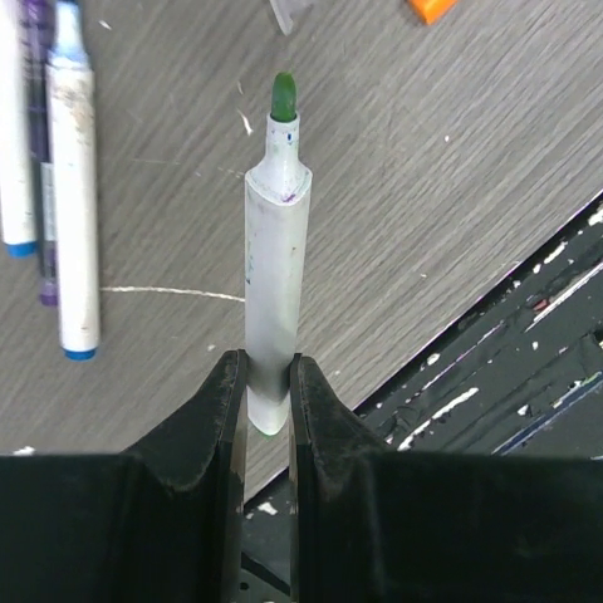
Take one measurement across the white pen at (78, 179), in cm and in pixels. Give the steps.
Physical size ≈ 1.4 cm
Endpoints: (54, 180), (96, 179)
Size in pixels = √((96 - 54)² + (180 - 179)²) = 42 px
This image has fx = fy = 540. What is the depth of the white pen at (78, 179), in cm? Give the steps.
Distance from the camera = focal length × physical size / size in pixels = 540 × 1.4 / 42 = 18.0 cm
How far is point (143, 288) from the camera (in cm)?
22.3
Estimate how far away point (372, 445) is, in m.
0.086
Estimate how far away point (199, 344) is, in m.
0.233
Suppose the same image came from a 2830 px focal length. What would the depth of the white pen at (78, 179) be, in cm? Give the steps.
Distance from the camera = focal length × physical size / size in pixels = 2830 × 1.4 / 42 = 94.3 cm
